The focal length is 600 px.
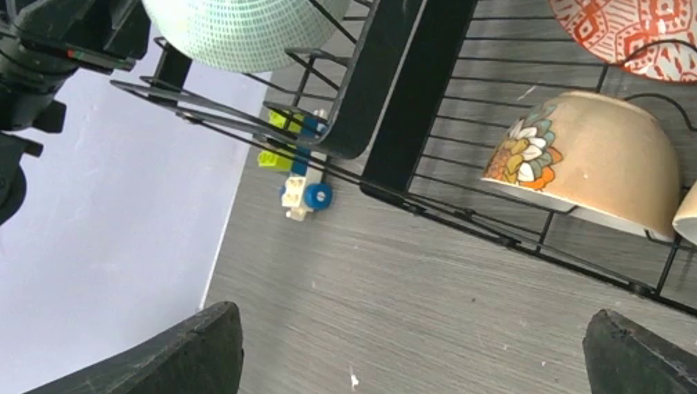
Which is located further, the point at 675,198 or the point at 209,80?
the point at 209,80

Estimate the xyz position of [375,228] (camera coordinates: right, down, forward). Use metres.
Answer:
(0.027, 0.031, 0.568)

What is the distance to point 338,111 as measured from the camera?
0.22 meters

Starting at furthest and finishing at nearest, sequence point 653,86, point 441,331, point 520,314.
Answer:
point 441,331, point 520,314, point 653,86

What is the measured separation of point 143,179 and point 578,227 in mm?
596

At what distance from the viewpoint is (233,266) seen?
0.76m

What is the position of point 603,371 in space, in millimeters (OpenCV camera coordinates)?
(56, 38, 124)

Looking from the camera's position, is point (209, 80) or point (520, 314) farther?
point (209, 80)

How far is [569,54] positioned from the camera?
446 mm

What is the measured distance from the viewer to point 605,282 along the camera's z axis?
372 millimetres

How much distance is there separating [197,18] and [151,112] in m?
0.54

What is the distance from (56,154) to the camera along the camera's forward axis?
757mm

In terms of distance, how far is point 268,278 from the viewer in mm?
686

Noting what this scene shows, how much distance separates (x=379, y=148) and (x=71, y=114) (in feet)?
1.47

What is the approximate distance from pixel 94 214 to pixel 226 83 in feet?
0.80

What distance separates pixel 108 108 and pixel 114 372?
743 millimetres

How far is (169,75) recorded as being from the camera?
0.37 m

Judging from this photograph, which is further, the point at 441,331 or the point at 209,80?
the point at 209,80

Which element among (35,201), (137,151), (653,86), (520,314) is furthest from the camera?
(137,151)

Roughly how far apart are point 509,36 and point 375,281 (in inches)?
9.57

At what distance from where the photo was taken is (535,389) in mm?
389

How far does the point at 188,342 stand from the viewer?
118 mm

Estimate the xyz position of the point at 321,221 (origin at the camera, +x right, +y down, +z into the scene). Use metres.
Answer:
(-0.026, 0.027, 0.637)
